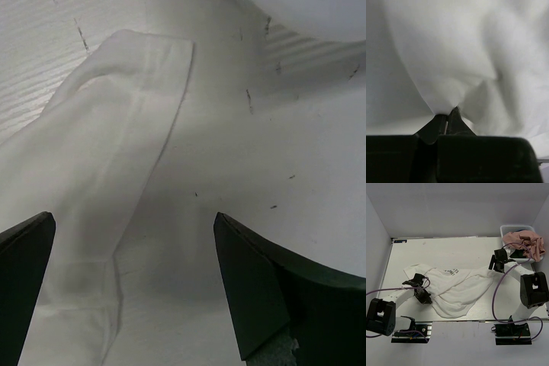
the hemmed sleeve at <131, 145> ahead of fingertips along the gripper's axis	51 mm.
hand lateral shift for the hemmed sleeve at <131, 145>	3 mm to the left.
